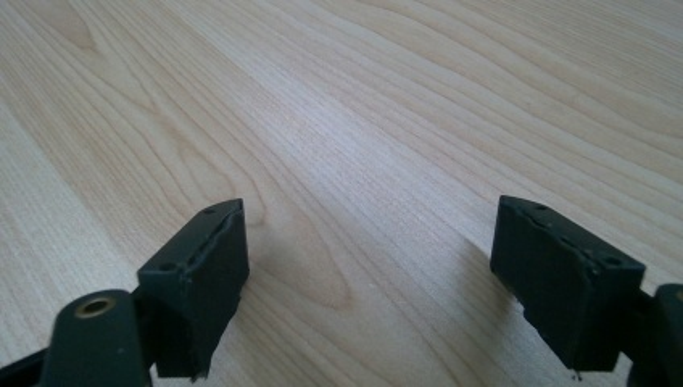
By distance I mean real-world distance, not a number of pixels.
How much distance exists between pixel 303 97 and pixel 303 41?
0.03 metres

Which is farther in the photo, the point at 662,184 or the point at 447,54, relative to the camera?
the point at 447,54

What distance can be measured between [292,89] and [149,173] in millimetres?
61

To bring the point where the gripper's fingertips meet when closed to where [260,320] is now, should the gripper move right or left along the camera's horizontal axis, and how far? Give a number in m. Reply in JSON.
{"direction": "left", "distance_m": 0.031}

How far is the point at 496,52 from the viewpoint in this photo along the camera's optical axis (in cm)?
15.1

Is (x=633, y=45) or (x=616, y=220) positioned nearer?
(x=616, y=220)

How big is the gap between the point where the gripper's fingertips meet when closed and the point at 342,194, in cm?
1.1

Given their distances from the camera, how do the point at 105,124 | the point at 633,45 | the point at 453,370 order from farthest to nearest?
the point at 633,45
the point at 105,124
the point at 453,370

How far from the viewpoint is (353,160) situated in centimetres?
12.3

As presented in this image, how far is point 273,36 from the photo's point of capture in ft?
0.51

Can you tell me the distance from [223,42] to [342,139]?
0.248 ft

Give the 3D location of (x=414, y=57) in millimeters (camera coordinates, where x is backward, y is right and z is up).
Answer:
(-150, 32, 58)

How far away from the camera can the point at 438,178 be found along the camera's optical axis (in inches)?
4.70

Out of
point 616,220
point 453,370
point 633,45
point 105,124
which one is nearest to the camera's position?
point 453,370

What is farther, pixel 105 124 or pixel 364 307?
pixel 105 124

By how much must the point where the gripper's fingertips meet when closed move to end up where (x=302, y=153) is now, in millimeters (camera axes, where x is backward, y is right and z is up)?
(-12, -23, 20)

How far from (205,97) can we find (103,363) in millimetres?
112

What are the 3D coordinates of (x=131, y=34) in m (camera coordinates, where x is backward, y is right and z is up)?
(-0.157, -0.095, 0.072)

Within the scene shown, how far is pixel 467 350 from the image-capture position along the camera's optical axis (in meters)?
0.09

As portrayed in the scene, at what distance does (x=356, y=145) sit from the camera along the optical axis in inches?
4.97

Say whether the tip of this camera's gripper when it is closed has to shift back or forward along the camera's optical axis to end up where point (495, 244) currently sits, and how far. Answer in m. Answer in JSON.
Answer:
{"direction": "back", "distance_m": 0.018}

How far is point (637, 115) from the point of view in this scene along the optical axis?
13.3 centimetres

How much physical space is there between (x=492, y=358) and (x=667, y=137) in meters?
0.11

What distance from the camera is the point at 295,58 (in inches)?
5.86

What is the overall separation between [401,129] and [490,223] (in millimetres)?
45

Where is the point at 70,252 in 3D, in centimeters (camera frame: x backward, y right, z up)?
(-10.7, -8.3, -1.8)

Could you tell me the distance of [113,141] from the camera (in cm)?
12.7
